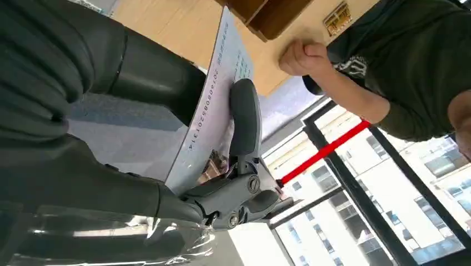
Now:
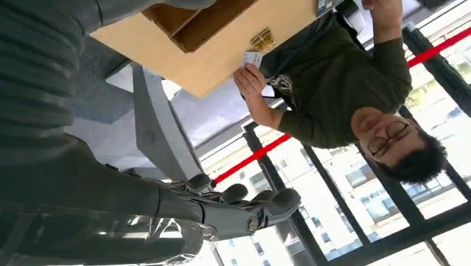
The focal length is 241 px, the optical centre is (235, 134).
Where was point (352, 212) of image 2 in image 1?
[443, 205]
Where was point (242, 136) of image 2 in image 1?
[303, 130]
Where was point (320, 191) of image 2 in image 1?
[397, 183]
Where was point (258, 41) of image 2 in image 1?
[332, 20]
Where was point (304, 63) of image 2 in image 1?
[381, 38]
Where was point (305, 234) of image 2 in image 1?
[383, 230]
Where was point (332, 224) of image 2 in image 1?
[414, 219]
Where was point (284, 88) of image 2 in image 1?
[354, 73]
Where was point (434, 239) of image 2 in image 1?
out of view
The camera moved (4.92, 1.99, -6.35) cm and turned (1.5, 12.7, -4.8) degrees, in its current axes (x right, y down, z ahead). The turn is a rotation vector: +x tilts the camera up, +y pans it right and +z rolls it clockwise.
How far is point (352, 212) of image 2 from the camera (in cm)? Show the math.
In image 1: (443, 205)
Lens distortion: small
Corrected for the turn = (443, 205) rotated by (-1.5, -12.7, 4.8) degrees = (359, 214)
Disparity in x = 359 - 352 = 7 px, too small to triangulate
Depth ≈ 293.9 cm
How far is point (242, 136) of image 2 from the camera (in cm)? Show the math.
In image 1: (303, 130)
Lens distortion: small
Corrected for the turn = (303, 130) rotated by (-1.5, -12.7, 4.8) degrees = (248, 140)
Disparity in x = 248 - 242 = 6 px, too small to triangulate
Depth ≈ 366.6 cm
